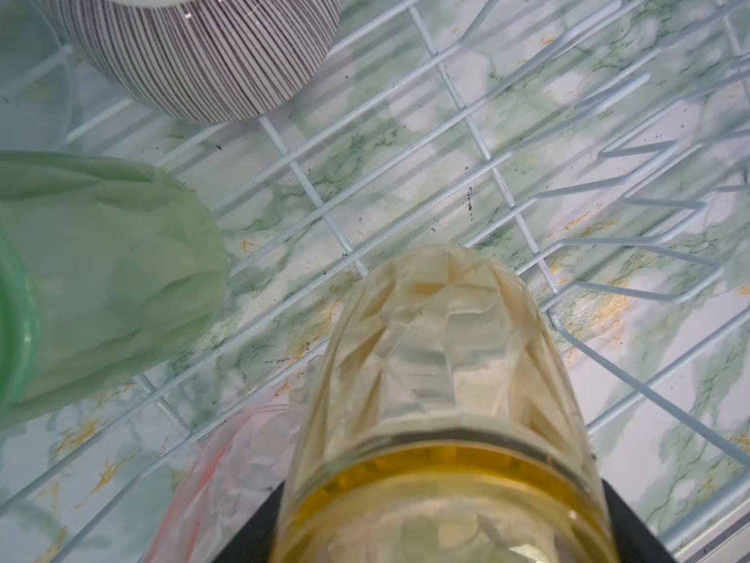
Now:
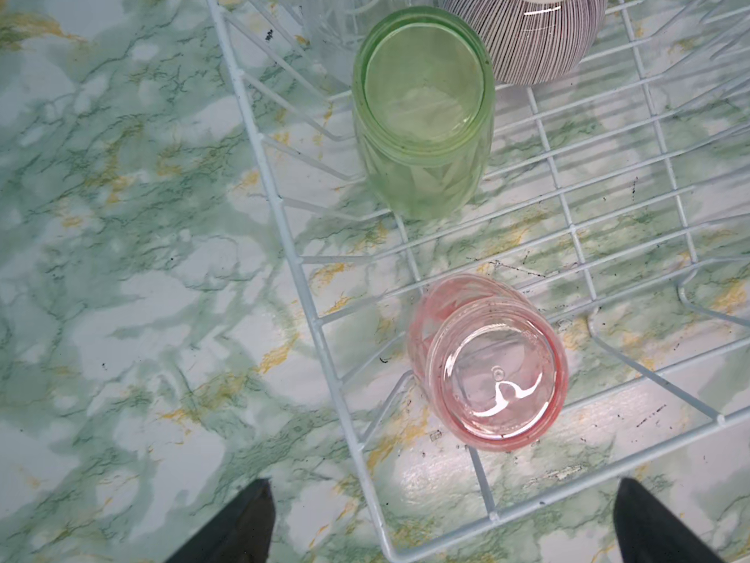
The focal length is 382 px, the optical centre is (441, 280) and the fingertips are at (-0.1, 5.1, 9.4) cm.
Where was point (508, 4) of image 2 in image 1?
[141, 22]
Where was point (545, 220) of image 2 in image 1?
[360, 281]
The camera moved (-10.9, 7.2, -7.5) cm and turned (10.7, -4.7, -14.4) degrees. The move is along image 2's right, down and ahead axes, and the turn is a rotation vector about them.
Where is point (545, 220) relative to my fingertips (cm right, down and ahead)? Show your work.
In image 1: (360, 281)
Lens distortion: small
With the camera's turn undone = (360, 281) rotated by (-10.7, 4.7, 14.4) degrees = (385, 336)
Disparity in x = 385 - 545 = -160 px
Pixels from centre = 385 - 441 = -56 px
Depth = (focal length * move right - pixels from centre * move ahead) / disparity = (382 * (-10.9) - (-56) * (-7.5)) / (-160) = (-4163.8 - 420) / (-160) = -4583.8 / (-160) = 28.6 cm
Right of the camera: about 7.7 cm
Down from the camera: about -4.1 cm
From the fingertips = (right, down, depth) - fingertips = (7.7, -4.1, 28.6) - (-0.1, 5.1, 9.4) = (7.8, -9.2, 19.2) cm
Would closing now pinch that exact spot? no
